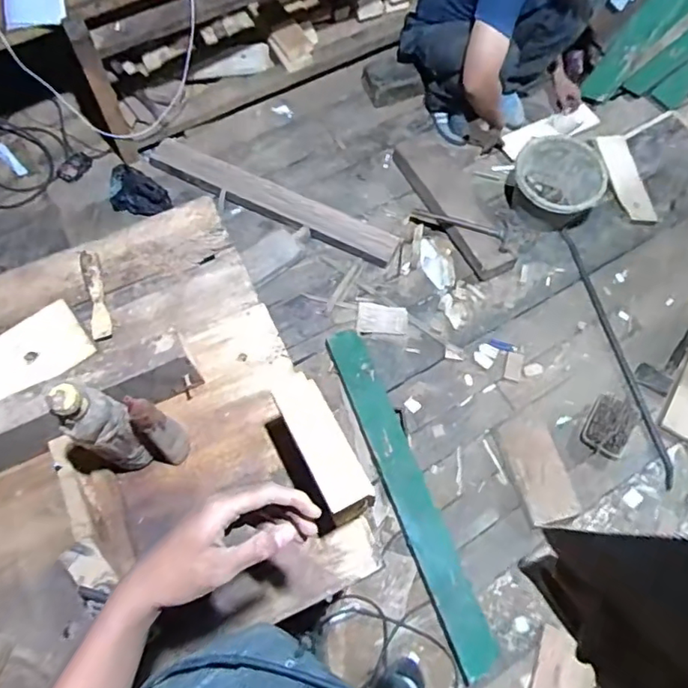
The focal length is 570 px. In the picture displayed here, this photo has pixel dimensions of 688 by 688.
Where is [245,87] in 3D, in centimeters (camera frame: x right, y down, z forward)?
(-43.4, -113.1, 253.3)

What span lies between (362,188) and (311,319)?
65.9 cm

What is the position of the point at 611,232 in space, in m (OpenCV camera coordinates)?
(1.042, -0.434, 2.243)

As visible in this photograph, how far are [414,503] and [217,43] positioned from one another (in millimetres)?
2163

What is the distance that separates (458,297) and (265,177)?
93.4 cm

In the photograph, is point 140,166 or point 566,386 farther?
point 140,166

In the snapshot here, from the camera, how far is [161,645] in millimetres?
671

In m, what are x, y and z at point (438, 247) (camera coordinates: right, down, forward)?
(0.354, -0.363, 2.165)

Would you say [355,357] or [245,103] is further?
[245,103]

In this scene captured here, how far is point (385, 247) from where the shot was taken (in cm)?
215.4

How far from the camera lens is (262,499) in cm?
45.5

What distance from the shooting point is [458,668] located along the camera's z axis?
1519 mm

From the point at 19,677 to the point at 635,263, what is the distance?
2.23 m

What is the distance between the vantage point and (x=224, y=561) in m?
0.43

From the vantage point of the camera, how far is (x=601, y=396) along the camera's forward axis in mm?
1885

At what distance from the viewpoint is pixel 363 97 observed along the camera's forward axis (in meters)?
2.55

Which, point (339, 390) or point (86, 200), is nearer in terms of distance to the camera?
point (339, 390)

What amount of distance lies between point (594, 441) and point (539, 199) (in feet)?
2.87

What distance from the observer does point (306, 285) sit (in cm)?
207.1

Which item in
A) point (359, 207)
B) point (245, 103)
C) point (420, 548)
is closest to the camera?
point (420, 548)

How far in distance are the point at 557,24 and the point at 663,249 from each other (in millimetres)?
908

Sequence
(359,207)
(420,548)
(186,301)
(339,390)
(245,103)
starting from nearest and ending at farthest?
(186,301) → (420,548) → (339,390) → (359,207) → (245,103)

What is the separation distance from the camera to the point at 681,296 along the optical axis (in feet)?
6.97
